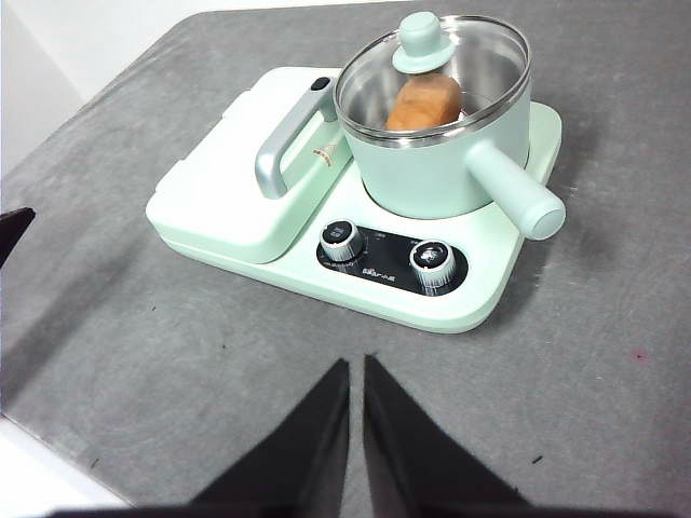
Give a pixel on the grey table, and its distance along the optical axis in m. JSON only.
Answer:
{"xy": [141, 356], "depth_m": 0.476}

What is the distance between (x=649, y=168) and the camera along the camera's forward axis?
0.452 metres

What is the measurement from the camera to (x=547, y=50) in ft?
1.987

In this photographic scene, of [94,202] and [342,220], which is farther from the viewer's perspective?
[94,202]

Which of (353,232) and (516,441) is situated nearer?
(516,441)

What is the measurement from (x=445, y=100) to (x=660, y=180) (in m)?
0.220

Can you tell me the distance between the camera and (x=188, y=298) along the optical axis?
50.8 cm

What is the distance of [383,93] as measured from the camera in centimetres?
40.7

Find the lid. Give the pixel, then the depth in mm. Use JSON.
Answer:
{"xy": [444, 68], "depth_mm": 375}

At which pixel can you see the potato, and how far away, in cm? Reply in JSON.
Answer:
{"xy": [423, 101], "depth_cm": 37.7}

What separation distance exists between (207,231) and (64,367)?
21.7 centimetres

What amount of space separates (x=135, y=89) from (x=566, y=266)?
775 millimetres

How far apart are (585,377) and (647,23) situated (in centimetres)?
47.3

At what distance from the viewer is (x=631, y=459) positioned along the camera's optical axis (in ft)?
1.032

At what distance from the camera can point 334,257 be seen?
1.333 feet

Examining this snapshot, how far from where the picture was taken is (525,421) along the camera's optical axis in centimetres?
34.6

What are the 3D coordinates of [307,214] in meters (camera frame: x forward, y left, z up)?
(0.447, 0.043, 0.040)

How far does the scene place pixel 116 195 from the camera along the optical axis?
0.663m

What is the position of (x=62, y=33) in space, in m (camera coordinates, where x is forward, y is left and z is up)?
(1.261, 0.756, 0.580)

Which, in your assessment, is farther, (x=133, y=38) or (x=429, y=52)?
(x=133, y=38)
